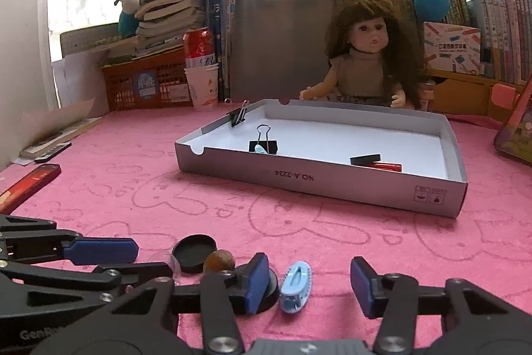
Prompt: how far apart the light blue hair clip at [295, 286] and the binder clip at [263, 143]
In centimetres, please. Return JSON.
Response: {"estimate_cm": 21.6}

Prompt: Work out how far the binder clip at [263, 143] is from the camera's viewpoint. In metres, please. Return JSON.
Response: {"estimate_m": 0.340}

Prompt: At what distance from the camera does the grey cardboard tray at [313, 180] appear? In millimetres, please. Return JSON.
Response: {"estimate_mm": 260}

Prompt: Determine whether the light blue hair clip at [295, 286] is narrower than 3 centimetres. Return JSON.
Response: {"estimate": true}

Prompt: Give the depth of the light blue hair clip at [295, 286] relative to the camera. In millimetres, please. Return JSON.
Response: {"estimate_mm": 161}

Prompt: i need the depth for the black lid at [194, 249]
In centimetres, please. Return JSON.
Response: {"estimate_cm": 19.7}

